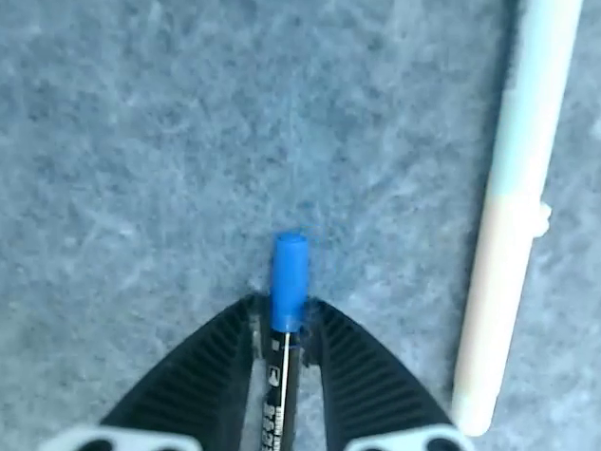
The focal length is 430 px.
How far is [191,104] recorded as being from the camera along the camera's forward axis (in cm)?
10.4

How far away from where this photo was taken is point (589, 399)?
0.13m

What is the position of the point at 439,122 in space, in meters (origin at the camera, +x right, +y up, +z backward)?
(0.033, 0.025, -0.102)

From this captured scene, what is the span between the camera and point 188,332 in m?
0.12

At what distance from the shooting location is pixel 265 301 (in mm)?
116

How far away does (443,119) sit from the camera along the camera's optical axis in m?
0.10

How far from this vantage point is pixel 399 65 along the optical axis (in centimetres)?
9.9

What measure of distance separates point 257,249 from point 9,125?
0.07 m

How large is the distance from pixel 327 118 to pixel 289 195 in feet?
0.07

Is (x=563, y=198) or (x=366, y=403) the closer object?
(x=366, y=403)

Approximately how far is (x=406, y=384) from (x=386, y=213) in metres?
0.04

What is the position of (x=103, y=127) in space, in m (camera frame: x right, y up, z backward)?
(-0.048, 0.024, -0.106)

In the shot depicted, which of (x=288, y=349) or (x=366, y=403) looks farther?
(x=288, y=349)

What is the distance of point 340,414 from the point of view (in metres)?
0.09

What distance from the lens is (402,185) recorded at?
10.7 centimetres

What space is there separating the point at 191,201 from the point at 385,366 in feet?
0.20

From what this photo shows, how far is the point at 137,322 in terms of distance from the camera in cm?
12.3

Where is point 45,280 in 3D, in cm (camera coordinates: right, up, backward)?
(-7.0, -1.5, -12.0)

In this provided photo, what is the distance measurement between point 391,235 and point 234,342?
4.8cm

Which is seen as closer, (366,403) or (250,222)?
(366,403)

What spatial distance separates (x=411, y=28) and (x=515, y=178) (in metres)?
0.04
